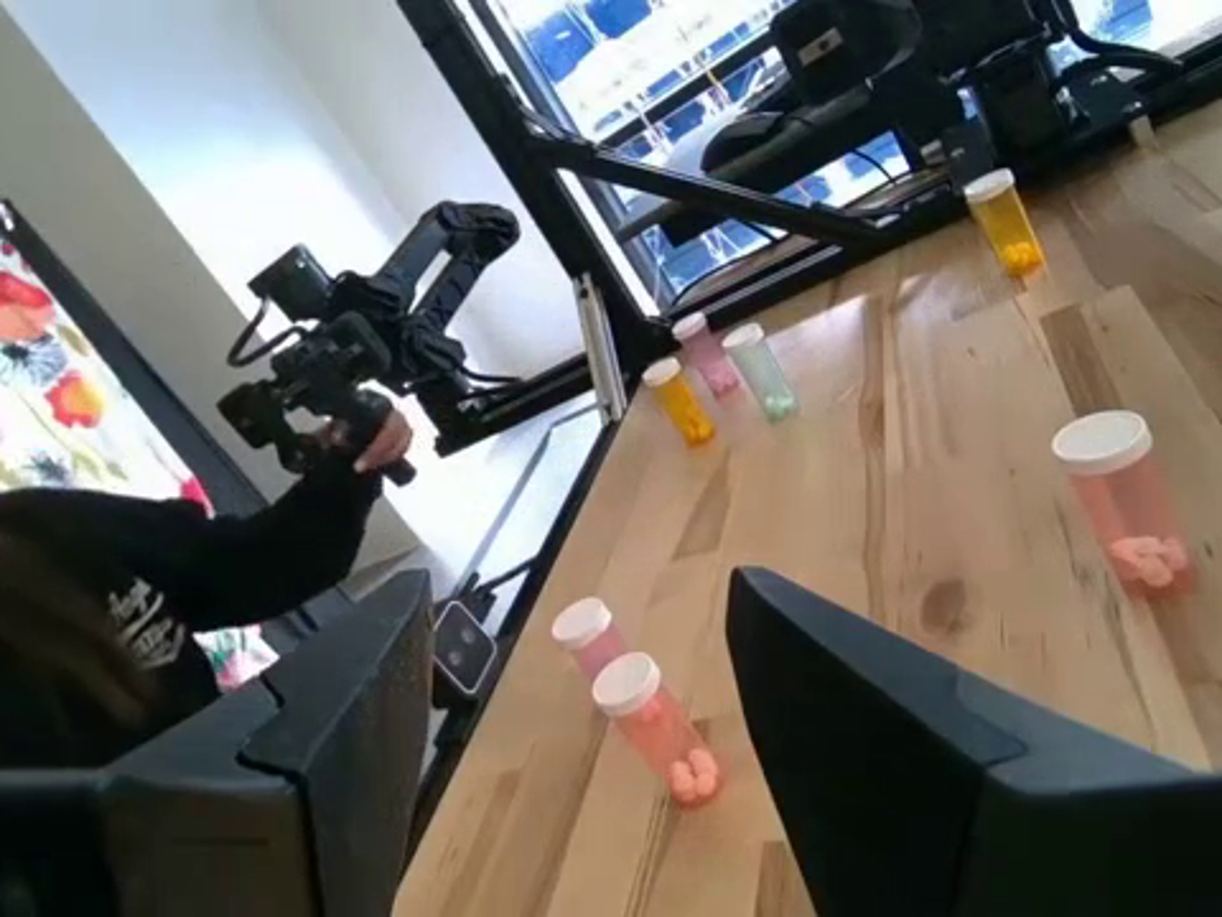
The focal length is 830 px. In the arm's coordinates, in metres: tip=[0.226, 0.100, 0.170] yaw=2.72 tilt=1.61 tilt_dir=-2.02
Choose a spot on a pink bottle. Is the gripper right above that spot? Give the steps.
Pink bottle: at (637, 701)
Spot straight below the gripper: below the picture
Offset right in the picture: about -0.040 m
Offset up in the picture: about 0.166 m
Picture right, in the arm's axes = (cos(yaw), sin(yaw)) = (cos(2.72), sin(2.72)) = (-0.912, 0.409)
Picture up, in the arm's axes = (-sin(yaw), cos(yaw)) = (-0.409, -0.912)
Move = offset right * picture right + offset up * picture up = -0.040 * (-0.912, 0.409) + 0.166 * (-0.409, -0.912) = (-0.031, -0.168) m
Goal = tip + move = (0.226, 0.100) + (-0.031, -0.168) = (0.195, -0.068) m
Distance to move = sqrt((-0.031)^2 + (-0.168)^2) = 0.171 m
Lined up (within 0.02 m)? 0.171 >= 0.02, so no
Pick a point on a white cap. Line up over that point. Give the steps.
White cap: at (1101, 441)
Spot straight below the gripper: below the picture
Offset right in the picture: about 0.137 m
Offset up in the picture: about 0.157 m
Picture right, in the arm's axes = (cos(yaw), sin(yaw)) = (cos(2.72), sin(2.72)) = (-0.912, 0.409)
Picture up, in the arm's axes = (-sin(yaw), cos(yaw)) = (-0.409, -0.912)
Move = offset right * picture right + offset up * picture up = 0.137 * (-0.912, 0.409) + 0.157 * (-0.409, -0.912) = (-0.189, -0.087) m
Goal = tip + move = (0.226, 0.100) + (-0.189, -0.087) = (0.037, 0.013) m
Distance to move = sqrt((-0.189)^2 + (-0.087)^2) = 0.208 m
Lined up before the move (within 0.02 m)? 0.208 >= 0.02, so no
